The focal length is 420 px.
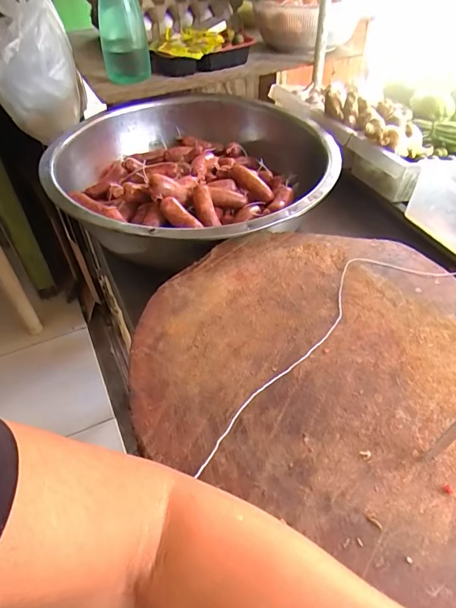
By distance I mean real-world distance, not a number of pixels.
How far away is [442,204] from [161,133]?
1.776 feet

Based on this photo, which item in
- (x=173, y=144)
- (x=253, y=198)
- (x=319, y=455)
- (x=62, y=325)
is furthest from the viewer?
(x=62, y=325)

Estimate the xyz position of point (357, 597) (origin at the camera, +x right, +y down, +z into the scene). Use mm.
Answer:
(68, 156, 224)

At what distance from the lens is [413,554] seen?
294 mm

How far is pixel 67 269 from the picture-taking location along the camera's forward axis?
53.62 inches

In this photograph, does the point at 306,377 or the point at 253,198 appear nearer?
the point at 306,377

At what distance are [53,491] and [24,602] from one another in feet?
0.166

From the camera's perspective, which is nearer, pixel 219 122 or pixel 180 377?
pixel 180 377

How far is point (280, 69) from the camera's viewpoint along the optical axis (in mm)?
932

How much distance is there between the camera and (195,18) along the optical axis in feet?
3.070

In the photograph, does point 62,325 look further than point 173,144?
Yes

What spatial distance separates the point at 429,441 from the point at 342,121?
57.6cm

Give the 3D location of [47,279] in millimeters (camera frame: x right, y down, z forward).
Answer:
(-601, -80, 1414)

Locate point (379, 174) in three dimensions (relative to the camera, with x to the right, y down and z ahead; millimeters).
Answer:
(244, -208, 682)

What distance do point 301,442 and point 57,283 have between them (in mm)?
1252

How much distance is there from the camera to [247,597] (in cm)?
21.9

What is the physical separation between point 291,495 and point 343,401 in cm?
9.7

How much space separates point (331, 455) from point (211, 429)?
0.101 meters

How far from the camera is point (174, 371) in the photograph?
1.307ft

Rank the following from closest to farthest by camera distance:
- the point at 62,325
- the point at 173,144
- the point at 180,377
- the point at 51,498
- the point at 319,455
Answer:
1. the point at 51,498
2. the point at 319,455
3. the point at 180,377
4. the point at 173,144
5. the point at 62,325

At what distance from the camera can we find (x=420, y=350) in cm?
41.9

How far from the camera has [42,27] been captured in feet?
2.596

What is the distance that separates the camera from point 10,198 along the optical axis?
118.6 centimetres
